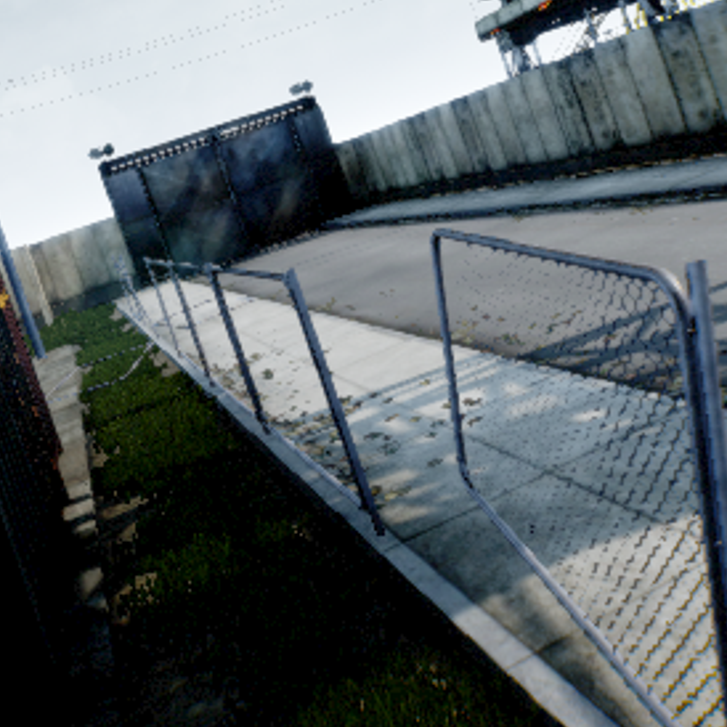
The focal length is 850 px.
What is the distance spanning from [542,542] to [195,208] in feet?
114

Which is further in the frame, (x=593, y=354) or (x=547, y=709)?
(x=593, y=354)

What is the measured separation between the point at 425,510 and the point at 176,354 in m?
12.0

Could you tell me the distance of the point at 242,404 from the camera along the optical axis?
458 inches

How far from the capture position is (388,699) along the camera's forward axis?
17.5 feet

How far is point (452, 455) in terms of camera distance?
827cm

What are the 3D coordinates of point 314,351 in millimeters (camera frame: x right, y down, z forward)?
(-419, -140, 6772)

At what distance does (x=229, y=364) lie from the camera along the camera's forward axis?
50.7 feet

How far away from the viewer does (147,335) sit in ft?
75.2

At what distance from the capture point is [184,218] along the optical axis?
38.7 m

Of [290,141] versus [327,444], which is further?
[290,141]

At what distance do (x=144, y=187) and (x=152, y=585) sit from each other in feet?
107

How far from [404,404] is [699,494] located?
22.0ft

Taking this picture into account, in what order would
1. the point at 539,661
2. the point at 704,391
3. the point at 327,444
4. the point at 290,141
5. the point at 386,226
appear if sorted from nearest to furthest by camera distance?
the point at 704,391, the point at 539,661, the point at 327,444, the point at 386,226, the point at 290,141

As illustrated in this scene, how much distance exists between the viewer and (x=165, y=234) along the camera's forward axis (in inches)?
1517

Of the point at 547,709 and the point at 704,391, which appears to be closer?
the point at 704,391

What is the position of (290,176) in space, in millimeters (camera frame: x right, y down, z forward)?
(-3659, -9226, 40263)

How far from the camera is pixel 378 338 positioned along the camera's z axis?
13.7m

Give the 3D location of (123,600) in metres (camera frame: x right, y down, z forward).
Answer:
(-2.10, 1.95, 7.58)

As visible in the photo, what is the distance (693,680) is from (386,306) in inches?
499

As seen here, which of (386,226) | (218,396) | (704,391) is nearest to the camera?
(704,391)

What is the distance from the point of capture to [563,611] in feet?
18.1

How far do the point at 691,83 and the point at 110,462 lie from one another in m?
16.2
